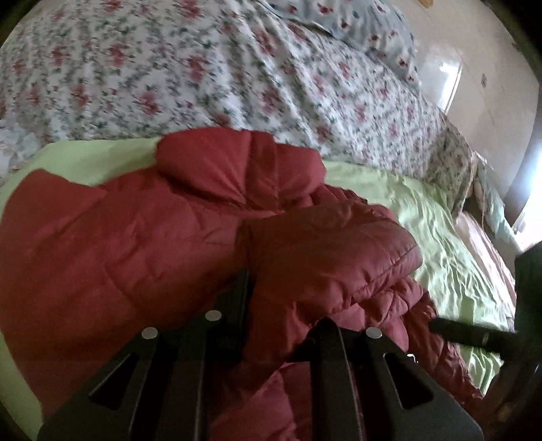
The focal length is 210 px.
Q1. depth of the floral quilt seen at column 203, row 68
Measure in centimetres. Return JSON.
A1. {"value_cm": 26.4}

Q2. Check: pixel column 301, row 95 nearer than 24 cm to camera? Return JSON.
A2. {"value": false}

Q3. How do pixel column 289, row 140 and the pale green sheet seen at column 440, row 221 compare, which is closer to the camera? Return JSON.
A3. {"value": "pixel column 289, row 140"}

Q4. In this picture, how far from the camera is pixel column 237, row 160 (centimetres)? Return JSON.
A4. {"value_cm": 26.4}

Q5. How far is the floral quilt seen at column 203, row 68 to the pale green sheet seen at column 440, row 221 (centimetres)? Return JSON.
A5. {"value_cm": 74.0}

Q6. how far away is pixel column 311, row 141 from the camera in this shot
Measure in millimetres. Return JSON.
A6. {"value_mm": 422}

